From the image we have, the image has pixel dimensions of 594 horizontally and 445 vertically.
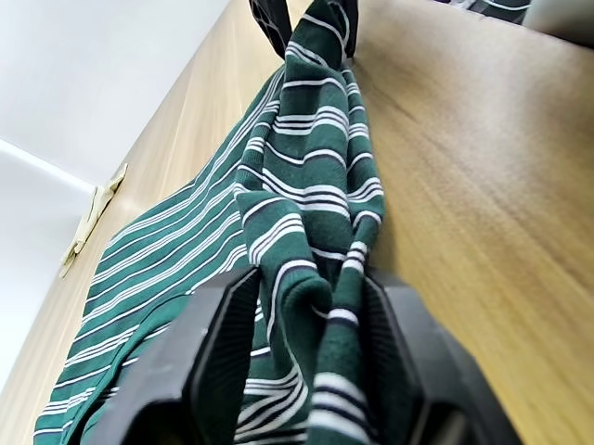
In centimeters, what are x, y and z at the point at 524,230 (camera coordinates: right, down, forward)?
(6.8, -0.3, 8.6)

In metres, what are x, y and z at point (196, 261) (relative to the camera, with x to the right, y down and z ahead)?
(-0.074, 0.016, 0.198)

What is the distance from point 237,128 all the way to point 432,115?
179 millimetres

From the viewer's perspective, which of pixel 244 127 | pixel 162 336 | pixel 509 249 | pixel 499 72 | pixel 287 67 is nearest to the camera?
pixel 162 336

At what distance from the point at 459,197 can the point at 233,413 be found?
10.1cm

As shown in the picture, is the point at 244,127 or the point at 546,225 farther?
the point at 244,127

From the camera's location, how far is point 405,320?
0.213 ft

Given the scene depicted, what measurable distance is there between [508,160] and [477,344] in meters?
0.064

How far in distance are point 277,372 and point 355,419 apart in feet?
0.135

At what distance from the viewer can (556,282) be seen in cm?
7.6

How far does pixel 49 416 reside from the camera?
24.1cm

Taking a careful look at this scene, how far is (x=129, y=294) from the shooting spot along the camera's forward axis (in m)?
0.243

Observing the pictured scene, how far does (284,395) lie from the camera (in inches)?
3.94

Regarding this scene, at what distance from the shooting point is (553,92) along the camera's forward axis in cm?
9.7

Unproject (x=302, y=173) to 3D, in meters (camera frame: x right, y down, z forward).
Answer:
(0.001, -0.032, 0.137)

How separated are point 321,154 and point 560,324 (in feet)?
0.339

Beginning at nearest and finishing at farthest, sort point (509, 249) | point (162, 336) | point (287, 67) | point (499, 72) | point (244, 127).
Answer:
point (162, 336)
point (509, 249)
point (499, 72)
point (287, 67)
point (244, 127)

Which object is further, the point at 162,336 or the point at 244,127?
the point at 244,127

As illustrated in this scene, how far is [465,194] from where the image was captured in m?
0.102

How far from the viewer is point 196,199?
0.831ft

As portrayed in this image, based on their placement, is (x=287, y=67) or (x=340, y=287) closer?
(x=340, y=287)

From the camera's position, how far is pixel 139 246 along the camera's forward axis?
28.0 centimetres

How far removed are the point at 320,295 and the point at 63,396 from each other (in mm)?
287
